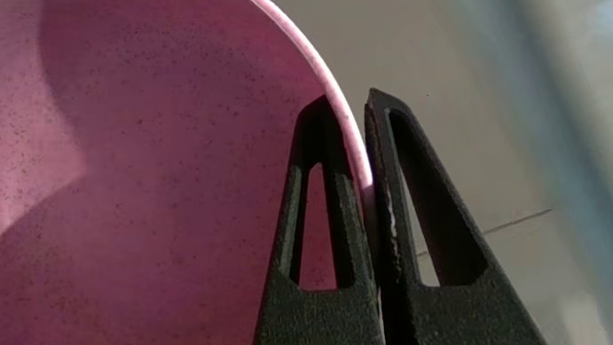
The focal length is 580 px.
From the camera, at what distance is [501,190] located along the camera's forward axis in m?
0.35

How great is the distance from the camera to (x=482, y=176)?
13.68 inches

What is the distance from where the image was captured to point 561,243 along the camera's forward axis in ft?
1.22

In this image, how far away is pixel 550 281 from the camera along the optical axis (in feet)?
1.29

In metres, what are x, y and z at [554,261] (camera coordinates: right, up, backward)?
(0.162, -0.058, -0.381)

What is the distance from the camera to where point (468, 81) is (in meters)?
0.31

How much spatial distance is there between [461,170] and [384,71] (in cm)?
8.1

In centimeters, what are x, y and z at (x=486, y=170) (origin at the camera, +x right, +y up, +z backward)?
(10.7, 0.1, -34.4)

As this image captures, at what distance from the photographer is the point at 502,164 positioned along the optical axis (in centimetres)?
34.0

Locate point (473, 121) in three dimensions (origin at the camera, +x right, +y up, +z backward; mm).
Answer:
(94, 29, -325)

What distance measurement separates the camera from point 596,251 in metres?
0.37

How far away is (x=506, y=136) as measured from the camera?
1.076 ft

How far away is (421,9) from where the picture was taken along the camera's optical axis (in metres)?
0.29
